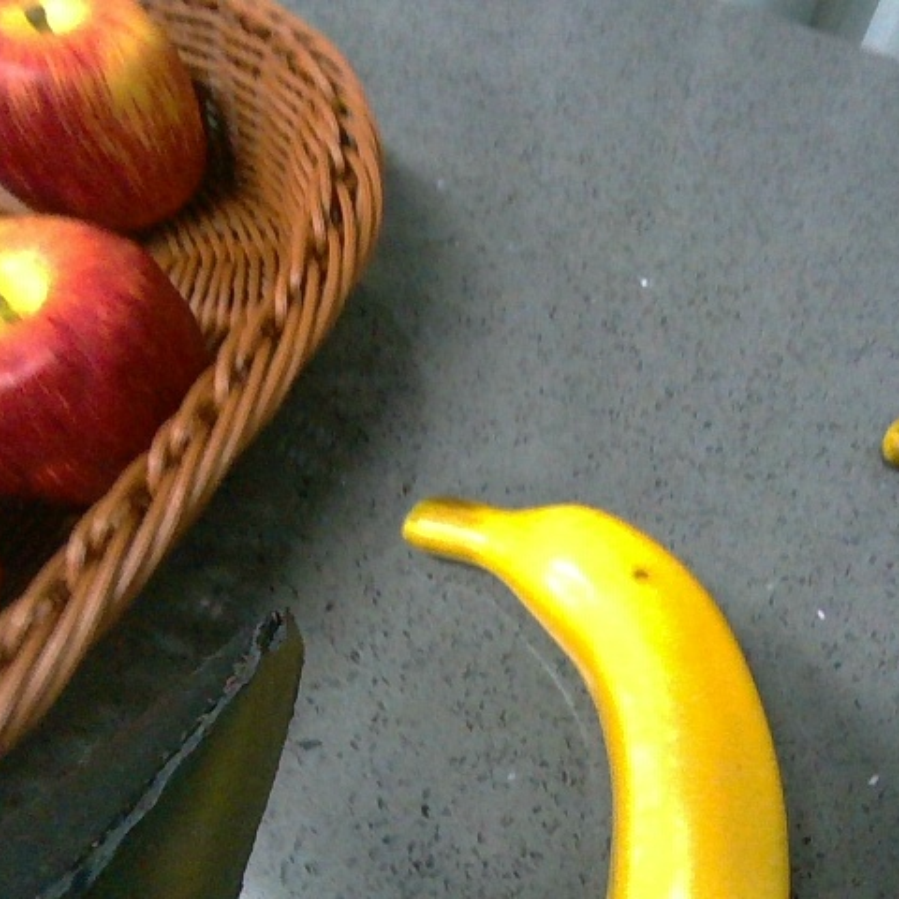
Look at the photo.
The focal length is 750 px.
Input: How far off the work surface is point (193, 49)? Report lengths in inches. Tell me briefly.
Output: Measured up from the work surface, point (193, 49) is at 2.1 inches.
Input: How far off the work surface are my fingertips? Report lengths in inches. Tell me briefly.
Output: To bring its tips level with the work surface, the hand must descend 4.3 inches.
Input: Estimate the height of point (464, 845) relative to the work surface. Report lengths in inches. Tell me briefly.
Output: Relative to the work surface, the height of point (464, 845) is 0.0 inches.
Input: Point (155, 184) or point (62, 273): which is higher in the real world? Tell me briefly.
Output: Of point (155, 184) and point (62, 273), point (62, 273) is higher.
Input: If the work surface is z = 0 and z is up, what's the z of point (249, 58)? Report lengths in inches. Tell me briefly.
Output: Relative to the work surface, the height of point (249, 58) is 2.3 inches.
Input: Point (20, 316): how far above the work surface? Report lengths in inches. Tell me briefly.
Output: Point (20, 316) is 3.1 inches above the work surface.
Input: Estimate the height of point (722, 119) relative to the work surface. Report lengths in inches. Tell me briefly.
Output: Point (722, 119) is 0.0 inches above the work surface.
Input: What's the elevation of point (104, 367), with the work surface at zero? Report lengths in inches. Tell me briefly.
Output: Point (104, 367) is 2.7 inches above the work surface.
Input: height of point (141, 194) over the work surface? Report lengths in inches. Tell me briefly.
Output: Relative to the work surface, the height of point (141, 194) is 1.6 inches.
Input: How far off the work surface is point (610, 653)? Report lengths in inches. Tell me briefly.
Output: Point (610, 653) is 1.4 inches above the work surface.
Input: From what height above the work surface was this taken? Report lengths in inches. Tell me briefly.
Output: The lens's height over the work surface is 8.2 inches.
